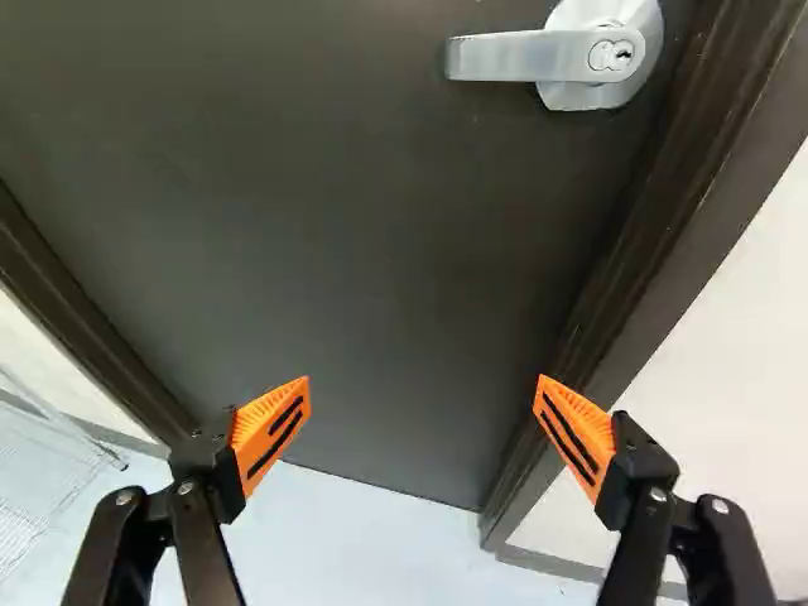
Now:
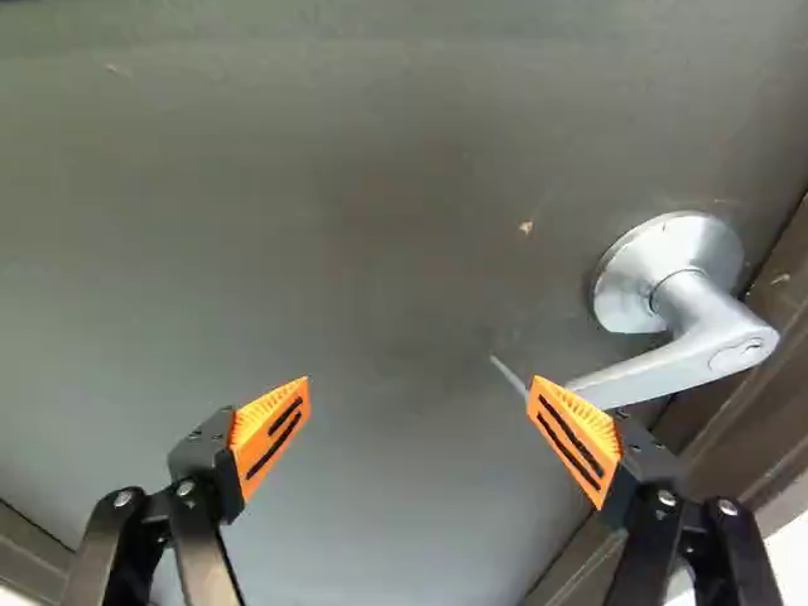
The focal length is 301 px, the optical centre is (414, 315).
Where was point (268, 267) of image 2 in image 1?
[278, 28]
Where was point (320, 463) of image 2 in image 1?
[321, 258]
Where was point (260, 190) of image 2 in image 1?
out of view
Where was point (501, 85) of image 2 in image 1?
out of view
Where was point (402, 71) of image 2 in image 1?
out of view
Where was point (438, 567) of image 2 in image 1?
[420, 401]
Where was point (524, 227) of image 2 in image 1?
out of view
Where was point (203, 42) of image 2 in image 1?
out of view
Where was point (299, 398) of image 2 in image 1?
on the gripper
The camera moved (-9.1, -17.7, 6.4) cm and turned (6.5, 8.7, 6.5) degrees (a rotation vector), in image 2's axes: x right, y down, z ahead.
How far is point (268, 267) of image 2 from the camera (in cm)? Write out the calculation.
Match in image 1: (278, 28)
Lens distortion: small
Without the rotation = (278, 28) rotated by (-6.5, -8.7, -6.5) degrees = (204, 85)
Parallax in y = 85 - 267 = -182 px
Pixels from centre = 85 - 315 = -230 px
Depth = (focal length × move down - pixels from centre × move ahead) / parallax = (301 × (-17.7) - (-230) × 6.4) / (-182) = (-5327.7 - (-1472)) / (-182) = -3855.7 / (-182) = 21.2 cm
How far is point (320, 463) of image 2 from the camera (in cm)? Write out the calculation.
Match in image 1: (321, 258)
Lens distortion: small
Without the rotation = (321, 258) rotated by (-6.5, -8.7, -6.5) degrees = (265, 304)
Parallax in y = 304 - 463 = -159 px
Pixels from centre = 304 - 315 = -11 px
Depth = (focal length × move down - pixels from centre × move ahead) / parallax = (301 × (-17.7) - (-11) × 6.4) / (-159) = (-5327.7 - (-70.4)) / (-159) = -5257.3 / (-159) = 33.1 cm
